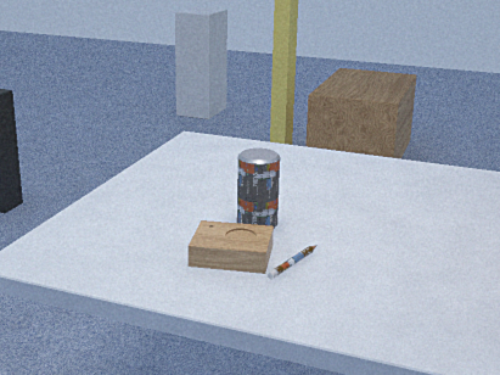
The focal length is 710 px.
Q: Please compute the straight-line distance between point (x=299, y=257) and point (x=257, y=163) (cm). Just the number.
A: 16
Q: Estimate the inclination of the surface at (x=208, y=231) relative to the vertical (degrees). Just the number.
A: 90
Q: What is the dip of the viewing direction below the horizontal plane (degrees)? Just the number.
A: 22
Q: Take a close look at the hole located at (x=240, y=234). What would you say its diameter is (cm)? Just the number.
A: 4
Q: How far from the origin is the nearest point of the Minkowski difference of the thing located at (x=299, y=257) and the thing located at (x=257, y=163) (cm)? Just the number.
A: 8
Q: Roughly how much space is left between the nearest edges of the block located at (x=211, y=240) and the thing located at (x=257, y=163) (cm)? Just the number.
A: 4
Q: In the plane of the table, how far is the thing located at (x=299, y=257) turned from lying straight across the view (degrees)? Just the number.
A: 53
